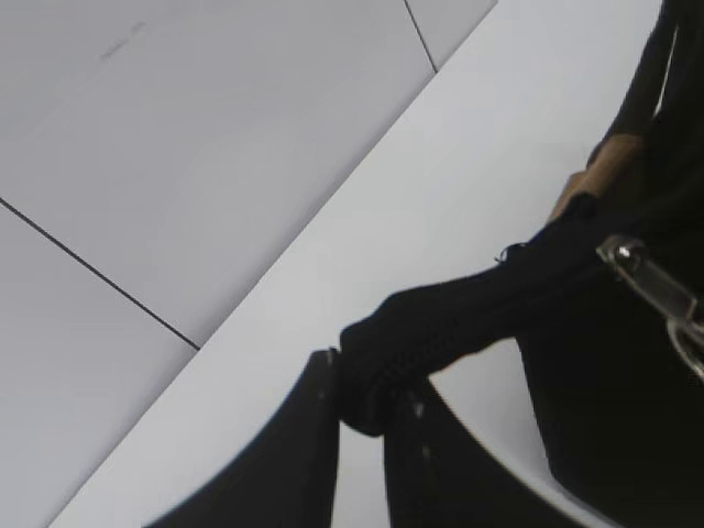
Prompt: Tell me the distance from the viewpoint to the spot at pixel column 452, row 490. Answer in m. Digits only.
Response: 0.070

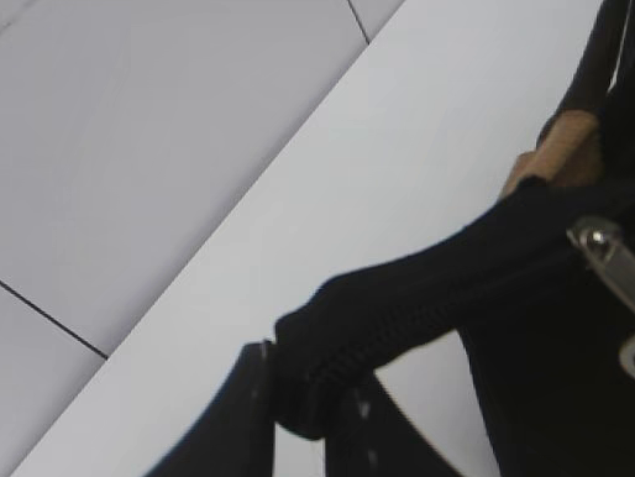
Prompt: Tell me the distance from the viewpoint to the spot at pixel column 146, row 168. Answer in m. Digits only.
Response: 0.460

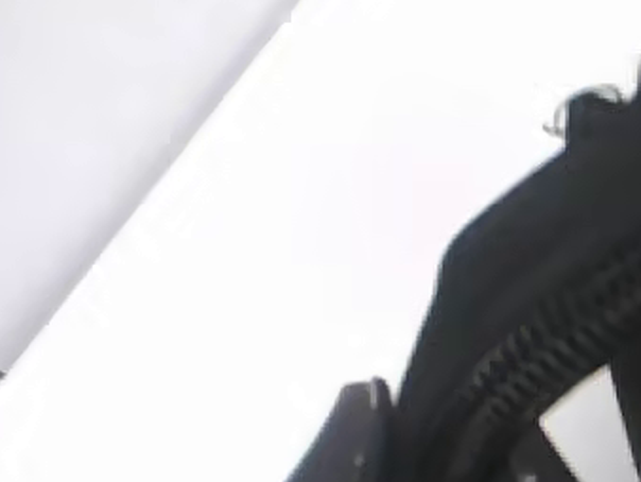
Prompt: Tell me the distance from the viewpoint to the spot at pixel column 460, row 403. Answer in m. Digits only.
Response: 0.092

